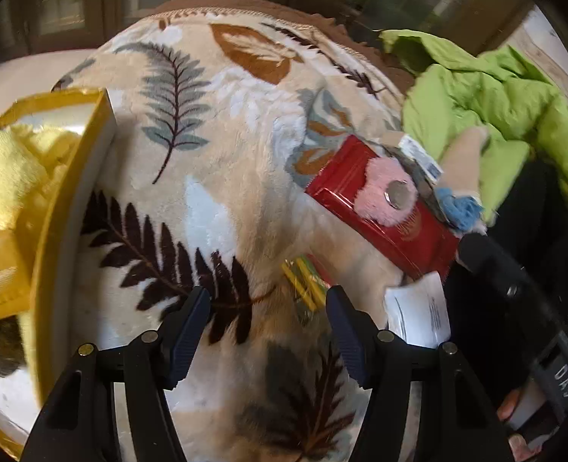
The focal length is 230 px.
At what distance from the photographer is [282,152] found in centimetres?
19.0

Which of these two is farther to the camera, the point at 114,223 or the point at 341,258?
the point at 341,258

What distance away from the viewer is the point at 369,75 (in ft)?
1.031

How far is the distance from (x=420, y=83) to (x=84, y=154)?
1.529 feet

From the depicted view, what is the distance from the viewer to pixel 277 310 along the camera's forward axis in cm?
15.6

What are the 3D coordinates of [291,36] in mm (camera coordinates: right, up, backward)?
(19, 322, -289)

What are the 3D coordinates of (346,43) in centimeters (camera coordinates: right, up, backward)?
(12.9, 36.0, -33.2)

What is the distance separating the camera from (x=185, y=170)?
0.163 meters

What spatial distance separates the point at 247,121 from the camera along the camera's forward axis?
193mm

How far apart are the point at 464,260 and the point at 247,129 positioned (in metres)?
0.272

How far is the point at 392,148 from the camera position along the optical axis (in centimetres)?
23.3

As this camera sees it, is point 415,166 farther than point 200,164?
Yes

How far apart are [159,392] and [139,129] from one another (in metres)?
0.193

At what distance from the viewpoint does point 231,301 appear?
0.487 feet

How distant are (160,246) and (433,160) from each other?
28.4 centimetres

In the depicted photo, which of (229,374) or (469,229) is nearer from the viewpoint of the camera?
(229,374)

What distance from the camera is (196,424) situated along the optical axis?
10.0 centimetres

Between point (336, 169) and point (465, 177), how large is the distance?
219 millimetres

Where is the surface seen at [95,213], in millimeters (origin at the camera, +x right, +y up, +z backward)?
(-135, 13, -128)

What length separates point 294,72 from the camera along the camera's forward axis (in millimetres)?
226

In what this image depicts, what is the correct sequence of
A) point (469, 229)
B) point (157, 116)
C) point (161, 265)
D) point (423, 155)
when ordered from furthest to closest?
point (423, 155)
point (469, 229)
point (157, 116)
point (161, 265)

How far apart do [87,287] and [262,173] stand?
15.4 cm

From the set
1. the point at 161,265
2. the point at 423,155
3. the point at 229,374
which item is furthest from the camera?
the point at 423,155
